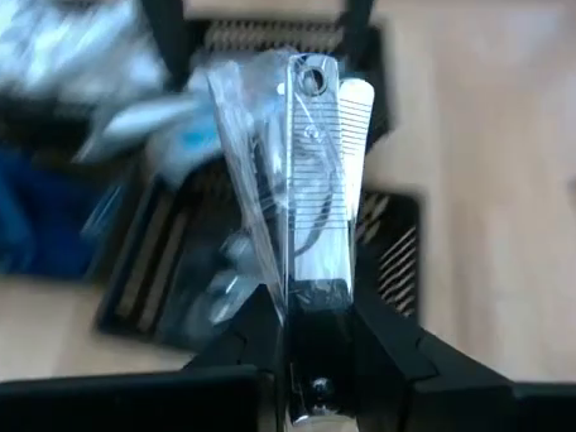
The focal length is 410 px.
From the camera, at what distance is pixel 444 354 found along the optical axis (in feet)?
0.220

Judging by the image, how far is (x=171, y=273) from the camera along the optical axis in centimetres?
24.3

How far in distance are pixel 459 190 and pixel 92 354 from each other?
265 mm

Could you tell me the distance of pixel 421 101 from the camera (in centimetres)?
33.8

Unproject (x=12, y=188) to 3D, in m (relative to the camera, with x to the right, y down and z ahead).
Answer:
(-0.178, -0.017, 0.257)

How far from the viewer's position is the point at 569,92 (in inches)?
13.60

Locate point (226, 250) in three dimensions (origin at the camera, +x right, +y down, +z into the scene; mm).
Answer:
(-39, 22, 257)

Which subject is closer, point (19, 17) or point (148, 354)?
point (148, 354)

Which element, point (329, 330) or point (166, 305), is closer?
point (329, 330)

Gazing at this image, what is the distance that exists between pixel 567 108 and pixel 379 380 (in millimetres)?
358

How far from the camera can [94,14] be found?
10.55 inches

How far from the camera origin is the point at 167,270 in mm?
242

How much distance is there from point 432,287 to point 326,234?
0.196 metres

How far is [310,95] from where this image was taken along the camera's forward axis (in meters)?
0.090

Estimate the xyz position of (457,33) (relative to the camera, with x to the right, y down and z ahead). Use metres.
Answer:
(0.156, -0.168, 0.381)

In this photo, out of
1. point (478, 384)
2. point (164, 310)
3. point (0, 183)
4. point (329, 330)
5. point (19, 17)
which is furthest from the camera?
point (19, 17)

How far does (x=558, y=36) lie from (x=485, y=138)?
0.508 ft

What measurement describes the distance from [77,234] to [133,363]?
90 millimetres

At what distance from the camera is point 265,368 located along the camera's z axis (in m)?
0.061

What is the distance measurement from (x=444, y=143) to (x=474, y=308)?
0.130 meters

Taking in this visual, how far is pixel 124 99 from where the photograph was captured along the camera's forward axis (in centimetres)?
25.2

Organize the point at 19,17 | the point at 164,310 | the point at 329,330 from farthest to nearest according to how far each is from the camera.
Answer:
the point at 19,17
the point at 164,310
the point at 329,330

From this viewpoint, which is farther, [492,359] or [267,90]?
[492,359]
